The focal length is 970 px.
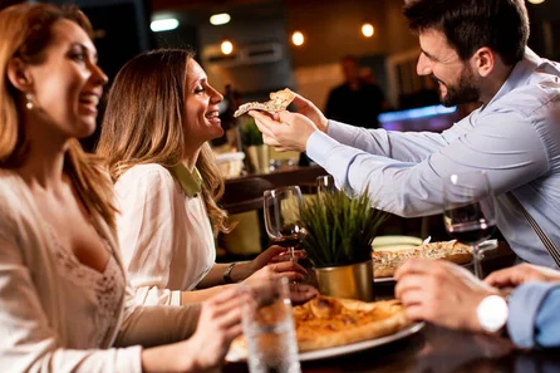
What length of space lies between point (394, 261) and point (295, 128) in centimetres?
68

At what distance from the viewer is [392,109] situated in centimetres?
1159

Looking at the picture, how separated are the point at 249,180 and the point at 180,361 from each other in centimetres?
321

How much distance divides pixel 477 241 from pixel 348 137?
64.1 inches

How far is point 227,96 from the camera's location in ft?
20.2

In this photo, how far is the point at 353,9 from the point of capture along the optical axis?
12.7 meters

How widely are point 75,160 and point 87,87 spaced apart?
0.24m

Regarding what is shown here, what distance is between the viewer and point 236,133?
6.08 m

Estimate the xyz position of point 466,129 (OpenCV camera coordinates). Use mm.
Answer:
(648, -196, 3367)

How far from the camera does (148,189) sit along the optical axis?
297cm

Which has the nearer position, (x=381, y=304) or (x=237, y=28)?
(x=381, y=304)

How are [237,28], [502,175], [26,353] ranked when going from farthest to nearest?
[237,28] → [502,175] → [26,353]

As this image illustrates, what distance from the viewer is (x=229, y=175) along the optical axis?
5.43 metres

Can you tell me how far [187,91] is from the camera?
10.8ft

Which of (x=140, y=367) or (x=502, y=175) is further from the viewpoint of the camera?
(x=502, y=175)

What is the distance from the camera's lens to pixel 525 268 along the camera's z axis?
196 centimetres

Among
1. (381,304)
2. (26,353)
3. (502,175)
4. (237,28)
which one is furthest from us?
(237,28)

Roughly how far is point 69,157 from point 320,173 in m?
3.42

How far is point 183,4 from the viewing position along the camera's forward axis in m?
11.6

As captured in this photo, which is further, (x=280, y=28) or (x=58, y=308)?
(x=280, y=28)

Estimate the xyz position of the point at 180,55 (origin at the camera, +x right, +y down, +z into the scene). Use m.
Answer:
(-0.34, -0.44, 3.31)

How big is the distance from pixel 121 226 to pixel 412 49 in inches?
375

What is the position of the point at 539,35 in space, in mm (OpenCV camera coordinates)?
(3325, -1933, 12393)
